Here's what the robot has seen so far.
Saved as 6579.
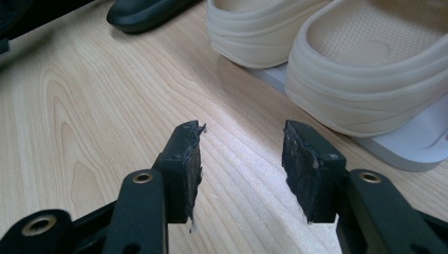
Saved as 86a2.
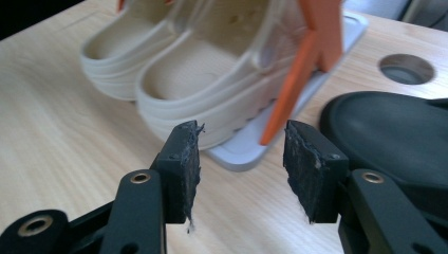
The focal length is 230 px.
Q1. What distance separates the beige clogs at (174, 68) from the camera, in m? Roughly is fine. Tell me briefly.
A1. The camera is 0.21m from the beige clogs at (174, 68).

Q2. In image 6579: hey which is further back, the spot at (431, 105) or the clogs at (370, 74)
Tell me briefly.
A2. Looks like the spot at (431, 105).

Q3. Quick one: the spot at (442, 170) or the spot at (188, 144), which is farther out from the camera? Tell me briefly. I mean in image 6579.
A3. The spot at (442, 170) lies farther out.

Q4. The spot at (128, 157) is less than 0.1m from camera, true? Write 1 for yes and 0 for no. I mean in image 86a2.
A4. 0

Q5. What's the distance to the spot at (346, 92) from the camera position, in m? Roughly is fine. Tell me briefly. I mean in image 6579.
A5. I'd say 0.12m.

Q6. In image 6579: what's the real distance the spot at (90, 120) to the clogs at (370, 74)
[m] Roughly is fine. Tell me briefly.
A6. About 0.24m.

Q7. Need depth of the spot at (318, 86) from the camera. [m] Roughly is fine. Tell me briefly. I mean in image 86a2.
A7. The camera is 0.23m from the spot at (318, 86).

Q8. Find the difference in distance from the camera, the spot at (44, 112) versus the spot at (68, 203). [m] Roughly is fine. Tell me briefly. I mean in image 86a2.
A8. Estimated 0.08m.

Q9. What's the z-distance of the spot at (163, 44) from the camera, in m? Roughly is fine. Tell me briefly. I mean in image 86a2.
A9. Around 0.22m.

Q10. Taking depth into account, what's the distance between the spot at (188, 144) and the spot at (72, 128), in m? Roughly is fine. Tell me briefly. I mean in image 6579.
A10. It's about 0.20m.

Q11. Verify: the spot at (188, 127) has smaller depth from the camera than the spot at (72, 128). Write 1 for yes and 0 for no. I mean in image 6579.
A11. 1

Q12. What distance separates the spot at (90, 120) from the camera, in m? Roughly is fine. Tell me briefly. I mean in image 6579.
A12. That's 0.23m.

